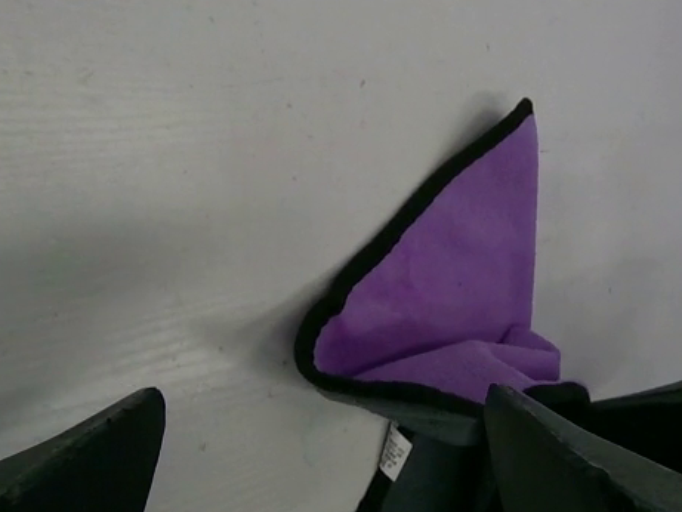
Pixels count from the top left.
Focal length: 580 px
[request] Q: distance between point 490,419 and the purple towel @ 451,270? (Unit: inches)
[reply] That's roughly 7.1in.
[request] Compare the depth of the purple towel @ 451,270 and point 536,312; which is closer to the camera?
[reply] It's the purple towel @ 451,270.
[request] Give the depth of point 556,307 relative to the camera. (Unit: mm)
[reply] I'd say 398mm.
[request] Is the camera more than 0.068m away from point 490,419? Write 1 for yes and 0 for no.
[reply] 1
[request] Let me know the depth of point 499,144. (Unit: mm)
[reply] The camera is 321mm from point 499,144.
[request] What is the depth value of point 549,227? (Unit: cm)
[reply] That's 38.7cm.
